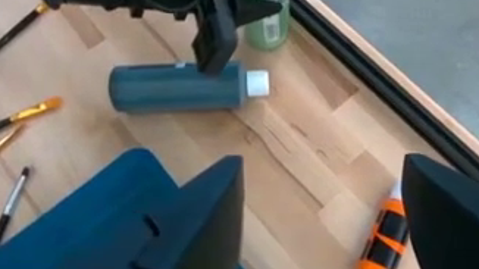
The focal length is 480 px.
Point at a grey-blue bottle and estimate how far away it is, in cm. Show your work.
Pixel: (149, 87)
Edge pixels: (109, 90), (267, 84)
Size in the image = √((267 - 109)² + (90 - 84)²) = 158 px
Real size ≈ 16.1 cm
Depth = focal length · real size / size in the image = 480 · 16.1 / 158 = 48.9 cm
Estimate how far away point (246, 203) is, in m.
0.478
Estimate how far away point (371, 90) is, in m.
0.531
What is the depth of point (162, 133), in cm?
51.2
